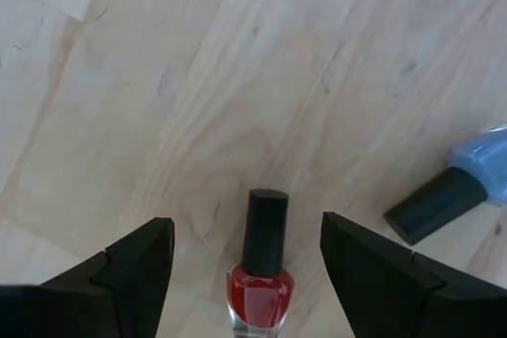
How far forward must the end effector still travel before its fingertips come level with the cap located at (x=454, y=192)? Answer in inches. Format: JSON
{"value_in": 0.3}

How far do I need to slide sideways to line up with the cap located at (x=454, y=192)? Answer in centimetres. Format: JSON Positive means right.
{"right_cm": 7.7}

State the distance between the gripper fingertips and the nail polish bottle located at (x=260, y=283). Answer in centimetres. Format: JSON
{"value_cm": 2.9}

